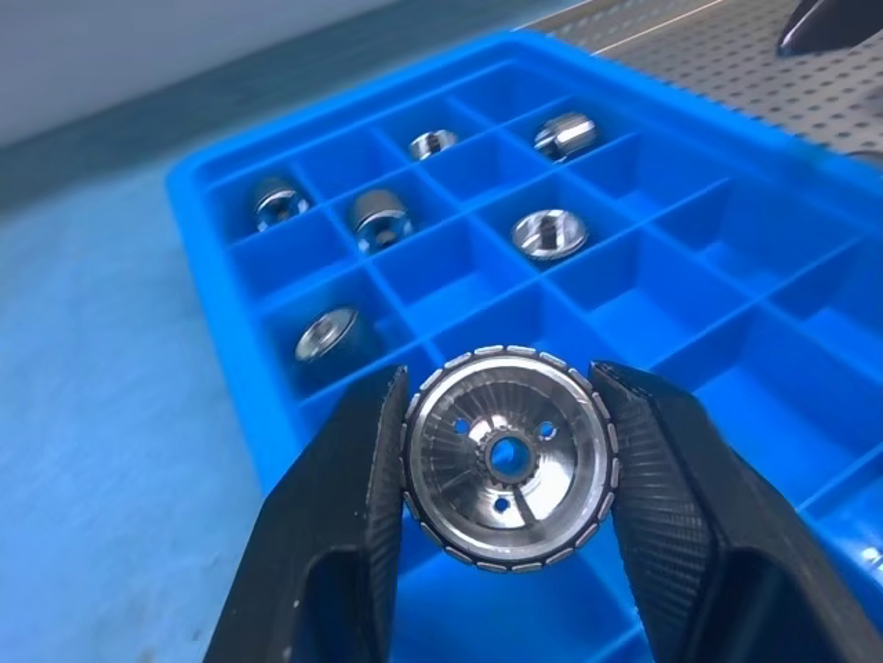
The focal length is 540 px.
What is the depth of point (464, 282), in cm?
26.2
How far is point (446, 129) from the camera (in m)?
0.329
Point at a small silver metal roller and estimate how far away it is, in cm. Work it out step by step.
Pixel: (381, 221)
Endpoints: (352, 231), (403, 206)
Size in the image = √((403 − 352)² + (231 − 206)²) = 57 px
True size ≈ 2.8 cm
Distance = focal length × true size / size in the image = 540 × 2.8 / 57 = 26.5 cm
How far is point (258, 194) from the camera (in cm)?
29.2
